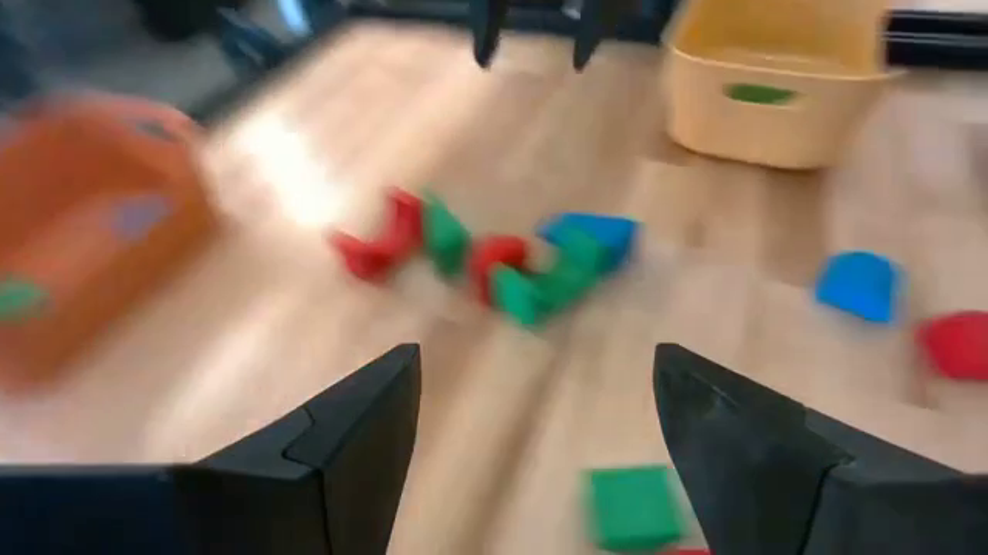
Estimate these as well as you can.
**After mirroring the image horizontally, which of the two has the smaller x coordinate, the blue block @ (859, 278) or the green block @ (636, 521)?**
The blue block

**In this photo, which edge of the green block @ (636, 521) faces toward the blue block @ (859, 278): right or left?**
Right

